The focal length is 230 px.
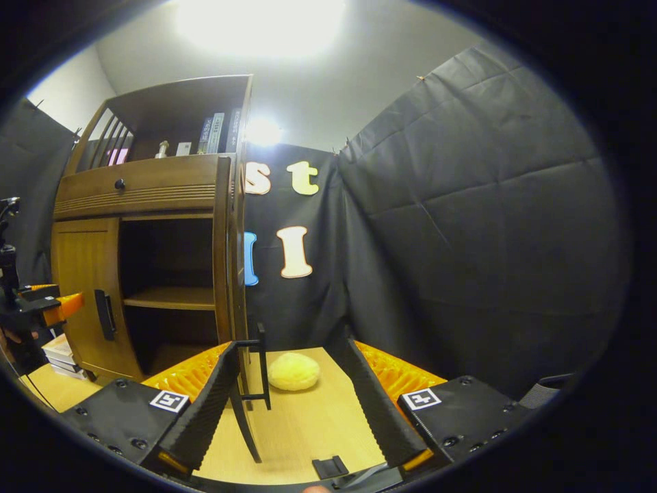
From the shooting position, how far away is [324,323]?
1.257m

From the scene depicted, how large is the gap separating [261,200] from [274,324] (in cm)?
82.8

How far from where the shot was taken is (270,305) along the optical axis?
3.829ft

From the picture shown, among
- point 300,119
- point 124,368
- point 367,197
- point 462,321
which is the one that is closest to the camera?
point 124,368

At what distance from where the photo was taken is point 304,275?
4.148ft

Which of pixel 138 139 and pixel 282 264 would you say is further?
pixel 282 264

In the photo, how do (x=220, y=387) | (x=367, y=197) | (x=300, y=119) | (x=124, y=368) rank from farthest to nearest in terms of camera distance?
(x=300, y=119)
(x=367, y=197)
(x=124, y=368)
(x=220, y=387)

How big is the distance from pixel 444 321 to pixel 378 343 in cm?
41.4

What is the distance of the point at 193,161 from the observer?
0.398 meters

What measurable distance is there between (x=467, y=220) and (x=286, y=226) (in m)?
0.971

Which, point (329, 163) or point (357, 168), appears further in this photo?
point (329, 163)

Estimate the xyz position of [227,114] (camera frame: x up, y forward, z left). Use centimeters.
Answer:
(52.1, 56.7, 31.9)

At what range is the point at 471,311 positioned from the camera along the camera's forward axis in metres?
0.485

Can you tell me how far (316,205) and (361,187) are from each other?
1.133 feet

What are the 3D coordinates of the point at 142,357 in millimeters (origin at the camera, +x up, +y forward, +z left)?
(-351, 360, 490)

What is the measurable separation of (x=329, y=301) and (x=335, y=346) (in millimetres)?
315

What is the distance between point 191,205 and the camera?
384 mm

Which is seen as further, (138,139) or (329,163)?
(329,163)

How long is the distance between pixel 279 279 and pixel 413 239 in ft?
2.533

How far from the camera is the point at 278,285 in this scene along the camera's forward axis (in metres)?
1.196

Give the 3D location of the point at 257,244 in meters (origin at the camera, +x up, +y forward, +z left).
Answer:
(0.012, 1.171, 0.391)

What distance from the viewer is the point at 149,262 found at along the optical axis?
2.047 feet

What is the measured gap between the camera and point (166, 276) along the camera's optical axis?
2.170 ft
